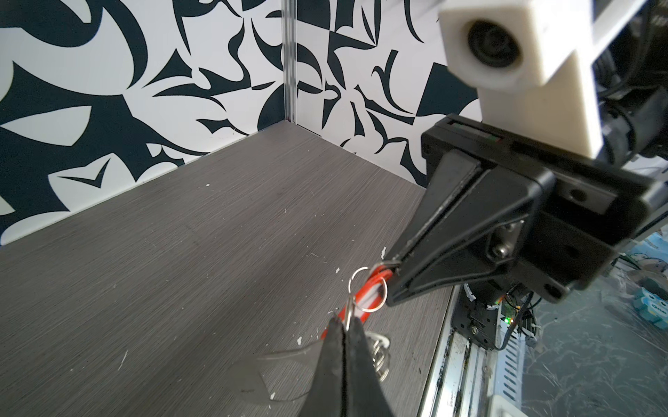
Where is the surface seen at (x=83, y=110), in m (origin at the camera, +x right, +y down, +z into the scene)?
(-0.507, -0.161, 0.455)

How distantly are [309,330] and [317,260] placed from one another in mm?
127

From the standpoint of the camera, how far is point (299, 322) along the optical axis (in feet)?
1.279

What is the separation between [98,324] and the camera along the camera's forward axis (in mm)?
351

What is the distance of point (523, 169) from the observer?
0.338 ft

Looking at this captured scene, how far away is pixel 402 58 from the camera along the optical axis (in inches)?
24.72

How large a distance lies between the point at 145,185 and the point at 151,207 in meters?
0.085

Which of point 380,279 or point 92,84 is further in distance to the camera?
point 92,84

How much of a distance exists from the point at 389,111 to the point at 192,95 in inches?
21.54

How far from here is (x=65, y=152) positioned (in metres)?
0.457

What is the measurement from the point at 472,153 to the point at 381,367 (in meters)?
0.102

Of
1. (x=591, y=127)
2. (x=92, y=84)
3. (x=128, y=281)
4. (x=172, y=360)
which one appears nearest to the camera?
(x=591, y=127)

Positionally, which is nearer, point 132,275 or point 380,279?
point 380,279

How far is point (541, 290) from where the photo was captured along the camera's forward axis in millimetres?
125

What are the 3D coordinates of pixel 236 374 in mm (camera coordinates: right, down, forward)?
(-150, 232, 330)

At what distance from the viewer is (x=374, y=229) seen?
55.8cm

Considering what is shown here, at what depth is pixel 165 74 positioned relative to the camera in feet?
1.778

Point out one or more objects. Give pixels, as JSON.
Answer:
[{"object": "small ring", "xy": [349, 292]}]
